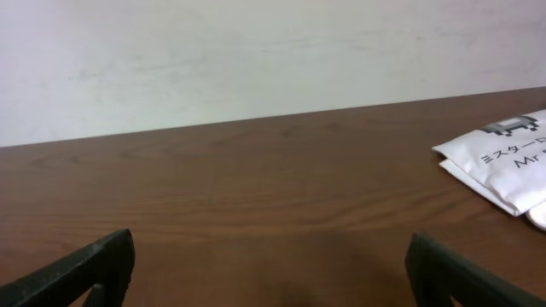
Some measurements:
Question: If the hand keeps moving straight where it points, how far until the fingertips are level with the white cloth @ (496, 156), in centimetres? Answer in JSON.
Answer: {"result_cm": 23.6}

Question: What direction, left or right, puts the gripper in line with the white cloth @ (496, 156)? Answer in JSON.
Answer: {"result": "right"}

